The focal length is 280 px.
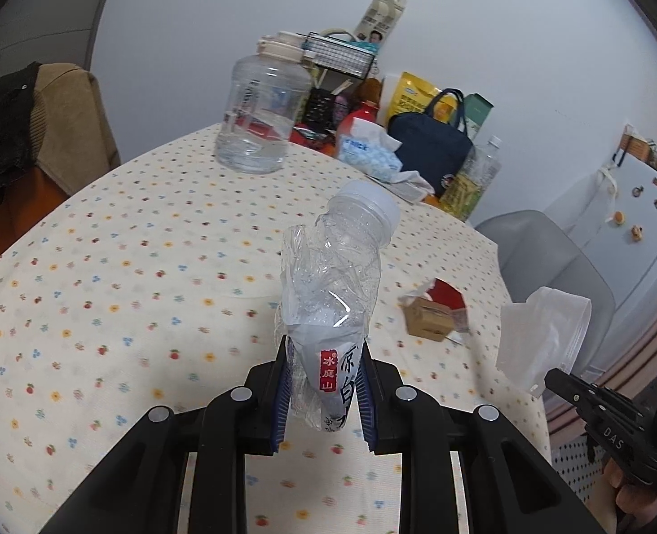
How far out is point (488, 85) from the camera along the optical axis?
0.716m

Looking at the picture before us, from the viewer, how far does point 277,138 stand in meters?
0.381

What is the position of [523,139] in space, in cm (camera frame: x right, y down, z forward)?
(77.0, -50.3, 80.0)

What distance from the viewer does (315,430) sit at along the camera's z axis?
164mm

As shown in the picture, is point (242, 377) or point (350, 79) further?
point (350, 79)

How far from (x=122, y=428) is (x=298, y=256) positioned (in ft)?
0.503

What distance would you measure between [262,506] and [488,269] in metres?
0.527

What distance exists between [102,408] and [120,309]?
81 mm

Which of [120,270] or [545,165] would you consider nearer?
[120,270]

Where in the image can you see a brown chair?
(60, 120)

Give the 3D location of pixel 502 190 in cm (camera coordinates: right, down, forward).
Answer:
(71.9, -31.8, 94.7)

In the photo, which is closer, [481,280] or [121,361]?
[121,361]

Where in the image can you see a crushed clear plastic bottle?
(335, 291)

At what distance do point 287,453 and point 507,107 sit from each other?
1.170m

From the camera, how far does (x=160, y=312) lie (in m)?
0.182

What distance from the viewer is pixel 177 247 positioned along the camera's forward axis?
0.235 meters

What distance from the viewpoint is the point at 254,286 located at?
239 mm

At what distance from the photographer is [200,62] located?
0.791 meters

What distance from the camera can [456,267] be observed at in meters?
0.423
